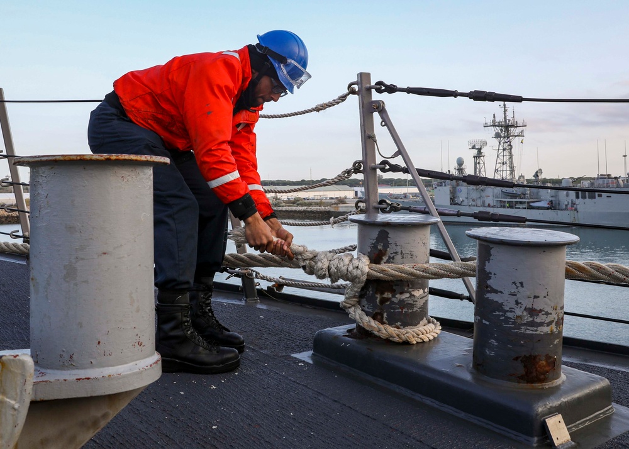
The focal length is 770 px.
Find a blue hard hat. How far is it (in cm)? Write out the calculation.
Pixel: (286, 56)
Edge pixels: (270, 31), (302, 83)
Size in the image = √((302 − 270)² + (83 − 31)²) = 61 px
Physical size ≈ 24.7 cm
Distance from the camera = focal length × physical size ÷ size in the image = 770 × 24.7 ÷ 61 = 311.8 cm
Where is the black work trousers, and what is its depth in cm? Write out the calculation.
Pixel: (172, 200)
Edge pixels: (108, 96), (212, 273)
Size in the image = √((212 − 108)² + (273 − 96)²) = 205 px
Physical size ≈ 78.8 cm
Distance from the camera = focal length × physical size ÷ size in the image = 770 × 78.8 ÷ 205 = 296.0 cm
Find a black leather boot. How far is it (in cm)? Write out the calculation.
Pixel: (187, 341)
Edge pixels: (156, 305), (217, 372)
Size in the image = √((217 − 156)² + (372 − 305)²) = 91 px
Physical size ≈ 34.2 cm
Distance from the camera = focal length × physical size ÷ size in the image = 770 × 34.2 ÷ 91 = 289.4 cm
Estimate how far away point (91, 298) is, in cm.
191.5
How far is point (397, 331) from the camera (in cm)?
280.9
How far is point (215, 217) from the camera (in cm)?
321.6
